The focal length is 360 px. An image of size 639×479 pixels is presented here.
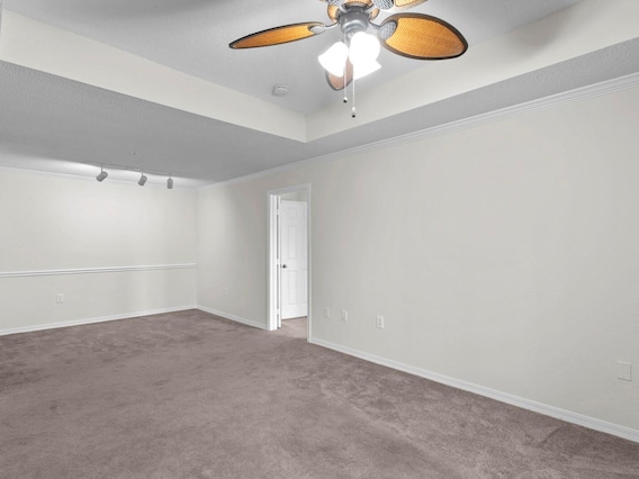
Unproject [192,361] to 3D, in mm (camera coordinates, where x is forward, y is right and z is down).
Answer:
(4045, -1422, 1373)

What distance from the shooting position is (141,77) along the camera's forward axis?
8.70 feet

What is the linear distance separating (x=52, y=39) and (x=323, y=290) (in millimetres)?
3488

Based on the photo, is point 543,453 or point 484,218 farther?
point 484,218

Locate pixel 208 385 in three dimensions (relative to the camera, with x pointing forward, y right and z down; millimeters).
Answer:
(3366, -1036, 1364)

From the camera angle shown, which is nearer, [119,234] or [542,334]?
[542,334]

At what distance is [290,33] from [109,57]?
5.28ft

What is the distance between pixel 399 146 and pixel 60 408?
12.6 feet

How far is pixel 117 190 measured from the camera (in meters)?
6.28

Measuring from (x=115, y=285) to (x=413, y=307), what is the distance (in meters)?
5.21

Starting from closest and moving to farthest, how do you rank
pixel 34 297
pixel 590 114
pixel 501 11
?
pixel 501 11
pixel 590 114
pixel 34 297

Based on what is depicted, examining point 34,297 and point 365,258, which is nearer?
point 365,258

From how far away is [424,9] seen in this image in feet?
6.86

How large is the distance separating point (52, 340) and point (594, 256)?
20.5 feet

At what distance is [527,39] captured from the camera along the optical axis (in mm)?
2271

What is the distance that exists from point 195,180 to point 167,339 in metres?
2.76

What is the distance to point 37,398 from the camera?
3106 mm

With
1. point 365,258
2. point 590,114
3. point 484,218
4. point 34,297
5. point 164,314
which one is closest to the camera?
point 590,114

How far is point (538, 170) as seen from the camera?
2777 millimetres

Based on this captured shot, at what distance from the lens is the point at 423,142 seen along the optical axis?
3.51m

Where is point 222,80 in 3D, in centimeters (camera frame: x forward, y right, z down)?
(300, -81, -133)

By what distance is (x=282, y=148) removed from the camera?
4.16 metres

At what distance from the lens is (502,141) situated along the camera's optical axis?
2978 millimetres
